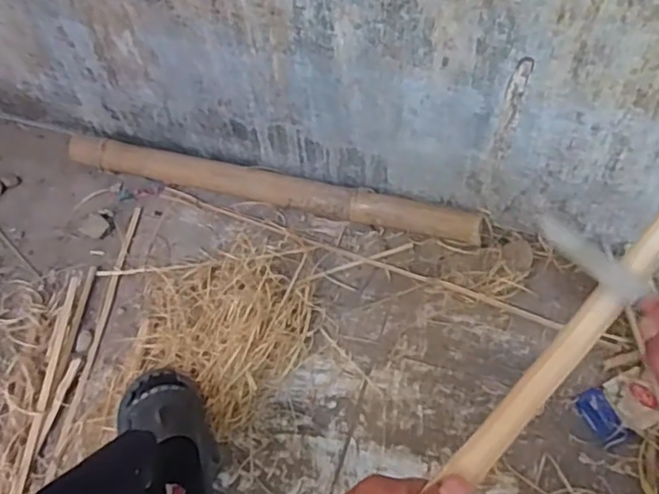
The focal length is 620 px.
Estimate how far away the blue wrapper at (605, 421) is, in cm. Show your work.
Edges: (584, 391), (618, 443)
Actual size ≈ 9.8 cm
Apparent size = √((618 - 584)² + (443 - 391)²) = 62 px
Distance = focal length · actual size / apparent size = 620 · 9.8 / 62 = 98.0 cm
